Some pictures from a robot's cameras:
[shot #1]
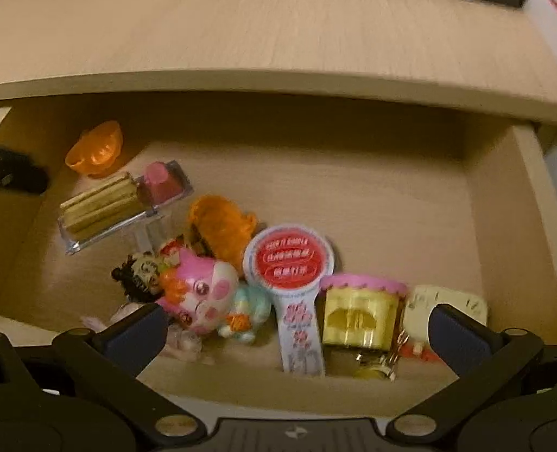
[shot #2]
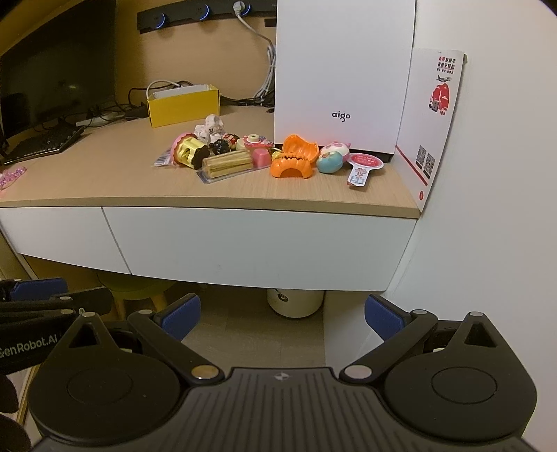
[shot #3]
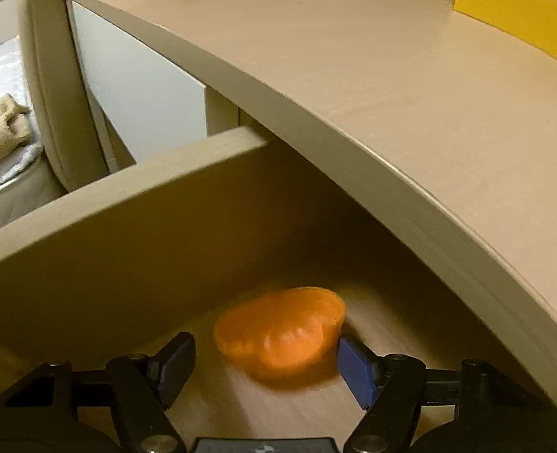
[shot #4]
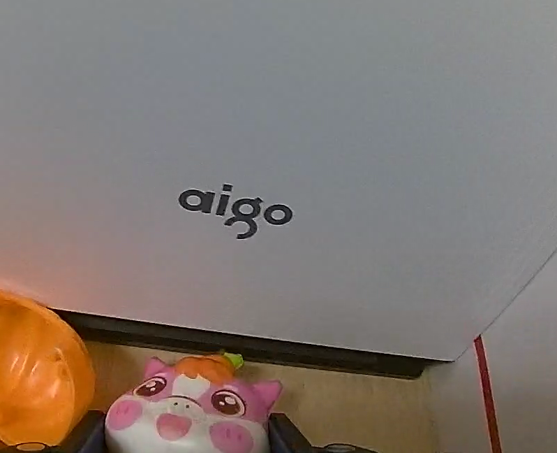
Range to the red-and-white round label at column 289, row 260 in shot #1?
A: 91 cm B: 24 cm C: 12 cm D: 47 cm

B: 24 cm

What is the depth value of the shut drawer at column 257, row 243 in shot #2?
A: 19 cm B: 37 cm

B: 37 cm

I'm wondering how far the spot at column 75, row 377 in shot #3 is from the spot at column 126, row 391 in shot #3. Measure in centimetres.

2 cm

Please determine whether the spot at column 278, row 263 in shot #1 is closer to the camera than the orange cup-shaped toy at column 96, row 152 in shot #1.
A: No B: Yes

B: Yes

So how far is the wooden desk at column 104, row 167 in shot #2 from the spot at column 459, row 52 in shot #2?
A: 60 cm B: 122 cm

A: 60 cm

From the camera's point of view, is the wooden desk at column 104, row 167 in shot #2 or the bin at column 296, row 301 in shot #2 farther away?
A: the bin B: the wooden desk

A: the bin

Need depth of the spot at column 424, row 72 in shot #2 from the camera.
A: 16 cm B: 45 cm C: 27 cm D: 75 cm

C: 27 cm

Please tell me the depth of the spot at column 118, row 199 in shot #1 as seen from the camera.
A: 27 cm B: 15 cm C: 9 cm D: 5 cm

A: 27 cm

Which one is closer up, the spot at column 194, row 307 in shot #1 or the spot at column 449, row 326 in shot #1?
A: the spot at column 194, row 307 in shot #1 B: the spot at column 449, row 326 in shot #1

B: the spot at column 449, row 326 in shot #1

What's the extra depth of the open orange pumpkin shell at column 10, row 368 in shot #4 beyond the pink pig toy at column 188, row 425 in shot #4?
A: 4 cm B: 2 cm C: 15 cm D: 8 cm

A: 4 cm

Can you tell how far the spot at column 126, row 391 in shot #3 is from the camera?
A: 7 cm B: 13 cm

A: 7 cm

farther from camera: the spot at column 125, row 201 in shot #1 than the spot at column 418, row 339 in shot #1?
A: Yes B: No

A: Yes

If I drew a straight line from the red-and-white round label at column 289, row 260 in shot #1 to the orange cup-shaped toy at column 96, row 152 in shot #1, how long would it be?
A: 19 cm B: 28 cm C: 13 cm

A: 19 cm

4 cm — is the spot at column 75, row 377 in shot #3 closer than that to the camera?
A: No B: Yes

A: No

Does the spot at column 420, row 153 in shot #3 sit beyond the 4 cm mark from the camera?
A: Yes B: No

A: Yes

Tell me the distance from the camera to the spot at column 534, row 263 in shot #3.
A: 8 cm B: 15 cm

A: 8 cm

